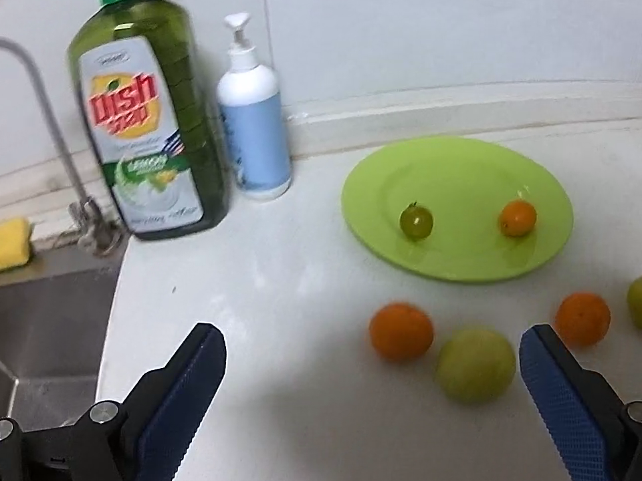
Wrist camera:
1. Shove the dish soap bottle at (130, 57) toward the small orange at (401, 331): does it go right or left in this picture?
Right
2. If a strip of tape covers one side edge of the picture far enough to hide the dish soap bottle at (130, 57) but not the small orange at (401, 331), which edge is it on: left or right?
Left
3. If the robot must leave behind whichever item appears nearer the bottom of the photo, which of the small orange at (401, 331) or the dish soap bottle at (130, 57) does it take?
The dish soap bottle
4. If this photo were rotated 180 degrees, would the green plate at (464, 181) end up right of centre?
No
